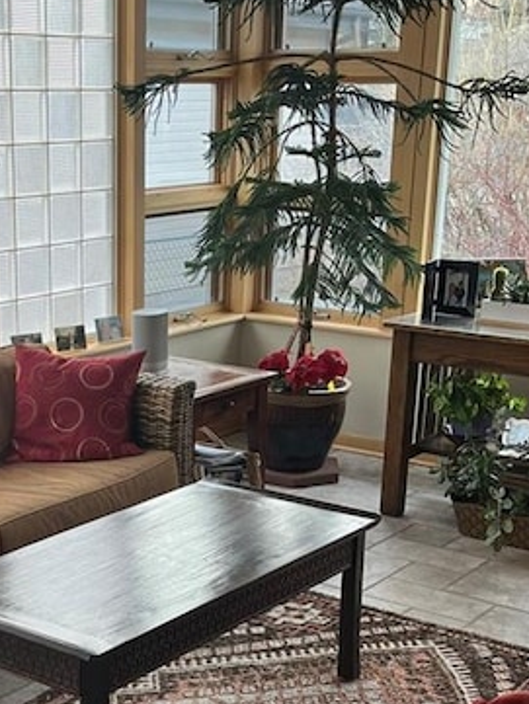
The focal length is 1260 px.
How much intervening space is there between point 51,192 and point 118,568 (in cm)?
254

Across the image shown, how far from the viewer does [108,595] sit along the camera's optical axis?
2.97 m

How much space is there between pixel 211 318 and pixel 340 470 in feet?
3.52

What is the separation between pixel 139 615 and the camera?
285cm

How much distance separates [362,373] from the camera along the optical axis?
6135mm

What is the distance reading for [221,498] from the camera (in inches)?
149

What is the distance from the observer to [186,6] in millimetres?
6029

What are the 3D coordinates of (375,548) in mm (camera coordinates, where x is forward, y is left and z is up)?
(4812, -423, -751)

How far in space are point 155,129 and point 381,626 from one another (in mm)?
2816

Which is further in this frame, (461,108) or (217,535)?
(461,108)

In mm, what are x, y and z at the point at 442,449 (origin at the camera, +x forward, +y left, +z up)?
(5507, -756, -425)

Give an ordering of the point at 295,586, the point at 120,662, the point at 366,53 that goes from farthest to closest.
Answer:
1. the point at 366,53
2. the point at 295,586
3. the point at 120,662

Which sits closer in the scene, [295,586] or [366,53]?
[295,586]

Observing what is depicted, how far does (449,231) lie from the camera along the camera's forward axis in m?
5.96

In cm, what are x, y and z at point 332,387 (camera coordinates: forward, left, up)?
(555, -29, -16)

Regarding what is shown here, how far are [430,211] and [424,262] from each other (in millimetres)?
238

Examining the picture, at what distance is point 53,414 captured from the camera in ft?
14.1

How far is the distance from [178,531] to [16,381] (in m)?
1.18

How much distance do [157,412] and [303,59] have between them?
7.55 ft

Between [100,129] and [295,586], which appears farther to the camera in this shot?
[100,129]

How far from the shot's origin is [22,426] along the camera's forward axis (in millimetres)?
4333

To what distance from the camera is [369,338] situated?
20.0ft

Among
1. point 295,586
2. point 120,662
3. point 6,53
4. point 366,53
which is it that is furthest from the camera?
point 366,53
